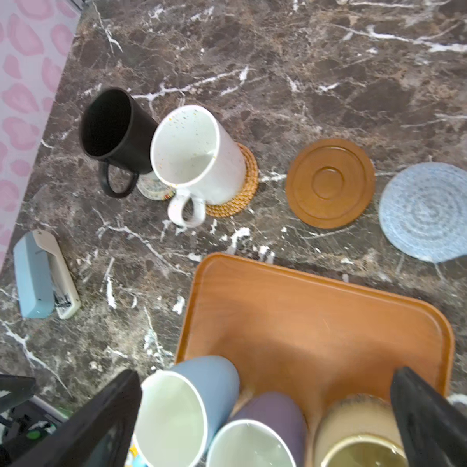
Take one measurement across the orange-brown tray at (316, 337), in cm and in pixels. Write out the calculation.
Physical size ≈ 31.0 cm
Edge pixels: (184, 322), (449, 386)
Size in pixels = sqrt((449 - 184)^2 + (386 - 322)^2) = 273 px
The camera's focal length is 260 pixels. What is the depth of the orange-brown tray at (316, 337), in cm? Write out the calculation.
Distance = focal length * physical size / size in pixels = 260 * 31.0 / 273 = 29.5 cm
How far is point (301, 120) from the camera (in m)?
0.363
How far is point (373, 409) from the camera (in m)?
0.228
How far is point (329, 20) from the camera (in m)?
0.374
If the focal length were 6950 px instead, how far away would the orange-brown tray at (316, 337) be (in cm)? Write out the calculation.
Distance = focal length * physical size / size in pixels = 6950 * 31.0 / 273 = 789.2 cm
